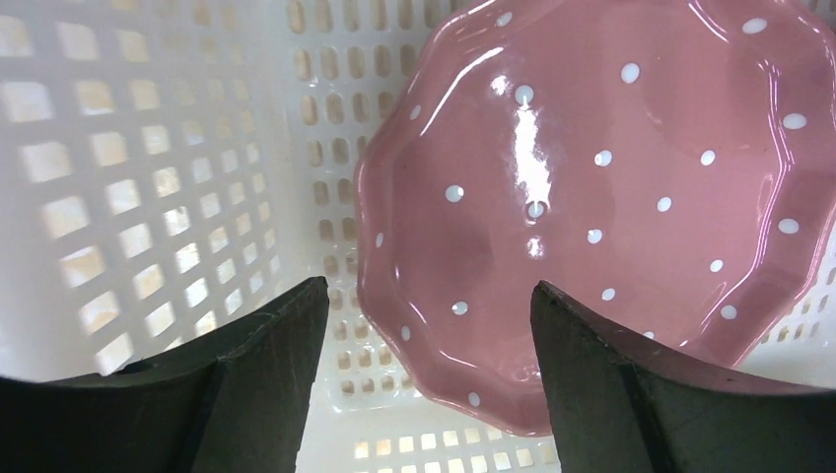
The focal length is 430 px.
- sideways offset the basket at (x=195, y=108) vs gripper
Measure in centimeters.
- Left by 9 cm.
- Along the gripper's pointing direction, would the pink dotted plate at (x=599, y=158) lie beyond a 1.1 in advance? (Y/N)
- Y.
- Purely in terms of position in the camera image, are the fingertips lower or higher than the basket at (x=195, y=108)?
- Lower.
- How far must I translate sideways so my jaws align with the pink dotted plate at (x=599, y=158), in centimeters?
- Right by 7 cm.
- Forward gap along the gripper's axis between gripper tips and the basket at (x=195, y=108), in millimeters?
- 58 mm.
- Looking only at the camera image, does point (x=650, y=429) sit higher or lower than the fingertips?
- Lower.
